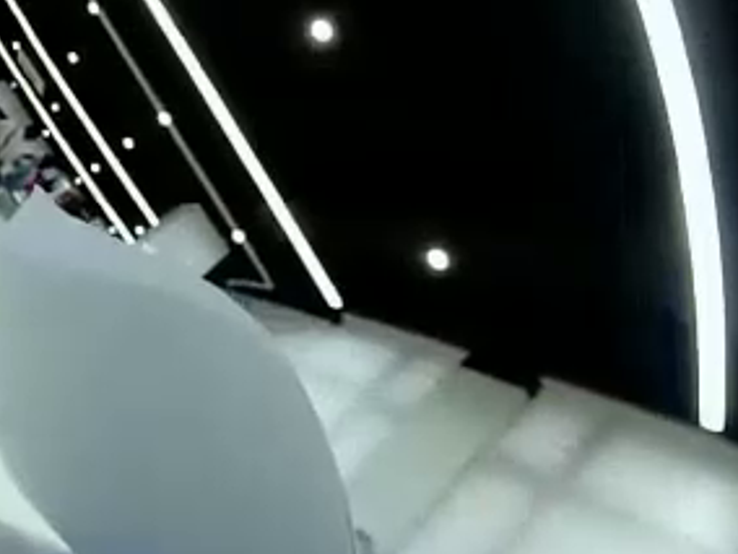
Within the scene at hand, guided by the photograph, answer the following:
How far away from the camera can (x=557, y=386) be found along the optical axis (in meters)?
3.44

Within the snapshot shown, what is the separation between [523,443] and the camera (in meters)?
3.12

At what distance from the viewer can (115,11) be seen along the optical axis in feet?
14.96

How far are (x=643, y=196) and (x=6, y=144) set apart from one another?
21.036 ft

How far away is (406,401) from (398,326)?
1.05 metres

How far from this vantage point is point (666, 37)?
148.1 centimetres

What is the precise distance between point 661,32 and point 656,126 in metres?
0.94

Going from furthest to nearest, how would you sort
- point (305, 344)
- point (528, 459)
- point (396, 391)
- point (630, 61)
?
point (305, 344)
point (396, 391)
point (528, 459)
point (630, 61)

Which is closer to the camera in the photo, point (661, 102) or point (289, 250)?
point (661, 102)

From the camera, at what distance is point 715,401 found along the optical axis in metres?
2.21

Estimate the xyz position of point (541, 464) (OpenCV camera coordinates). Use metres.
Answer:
(1.017, 1.053, 2.938)

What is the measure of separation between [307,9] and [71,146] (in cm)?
448.7

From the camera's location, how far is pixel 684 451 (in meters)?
2.58

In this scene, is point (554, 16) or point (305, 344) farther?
point (305, 344)

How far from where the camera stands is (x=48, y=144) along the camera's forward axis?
6.07m

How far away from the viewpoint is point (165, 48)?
454.0cm

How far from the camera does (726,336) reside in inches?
79.03

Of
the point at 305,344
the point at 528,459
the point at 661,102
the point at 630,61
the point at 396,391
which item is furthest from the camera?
the point at 305,344

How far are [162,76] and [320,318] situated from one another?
298.0 cm

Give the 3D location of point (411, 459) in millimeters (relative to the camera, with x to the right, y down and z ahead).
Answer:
(282, 1169, 3398)

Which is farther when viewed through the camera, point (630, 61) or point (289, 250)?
point (289, 250)

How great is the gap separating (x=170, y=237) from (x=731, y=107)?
545.5 centimetres

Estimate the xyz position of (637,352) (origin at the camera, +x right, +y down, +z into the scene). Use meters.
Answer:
(1.701, 0.403, 3.156)
